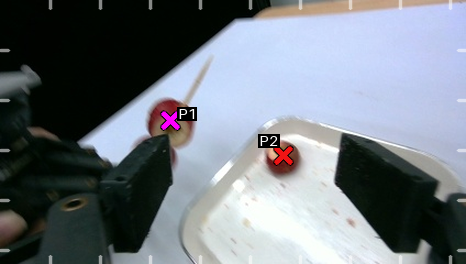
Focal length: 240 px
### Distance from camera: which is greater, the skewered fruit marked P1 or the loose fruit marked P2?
The loose fruit

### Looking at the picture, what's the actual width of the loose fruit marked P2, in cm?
~2.7 cm

